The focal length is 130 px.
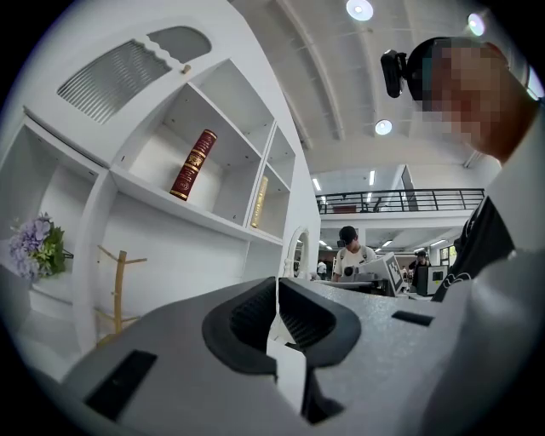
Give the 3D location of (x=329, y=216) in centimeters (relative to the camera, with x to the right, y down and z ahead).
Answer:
(181.3, -1.9, 403.7)

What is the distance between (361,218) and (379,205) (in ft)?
3.591

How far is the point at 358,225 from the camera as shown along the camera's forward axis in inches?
136.92

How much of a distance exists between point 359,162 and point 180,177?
596.8 cm

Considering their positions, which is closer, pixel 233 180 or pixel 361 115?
pixel 233 180

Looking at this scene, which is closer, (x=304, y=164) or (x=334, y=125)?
(x=304, y=164)

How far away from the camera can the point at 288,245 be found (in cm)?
123.0

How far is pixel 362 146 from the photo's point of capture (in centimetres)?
418.2

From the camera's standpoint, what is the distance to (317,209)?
88.72 inches

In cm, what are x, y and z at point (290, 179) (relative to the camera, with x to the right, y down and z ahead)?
(10.4, -23.5, 77.2)

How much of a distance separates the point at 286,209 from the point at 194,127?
0.577 m

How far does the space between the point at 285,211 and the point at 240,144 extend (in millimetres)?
410

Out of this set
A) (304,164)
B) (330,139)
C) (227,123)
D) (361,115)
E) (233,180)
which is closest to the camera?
(227,123)

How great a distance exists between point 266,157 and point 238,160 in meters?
0.134

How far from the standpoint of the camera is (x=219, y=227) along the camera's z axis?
0.476 metres

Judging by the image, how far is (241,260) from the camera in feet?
2.344

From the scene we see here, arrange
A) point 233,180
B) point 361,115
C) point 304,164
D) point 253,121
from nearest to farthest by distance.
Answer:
point 233,180
point 253,121
point 304,164
point 361,115

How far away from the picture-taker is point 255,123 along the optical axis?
64.7 centimetres

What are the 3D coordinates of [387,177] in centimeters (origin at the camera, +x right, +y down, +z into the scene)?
(498.2, -175.7, 446.6)

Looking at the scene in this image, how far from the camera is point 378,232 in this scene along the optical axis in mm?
3514

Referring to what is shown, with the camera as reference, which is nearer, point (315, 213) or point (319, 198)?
point (315, 213)

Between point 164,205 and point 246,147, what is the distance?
14.15 inches

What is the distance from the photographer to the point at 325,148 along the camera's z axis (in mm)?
4903
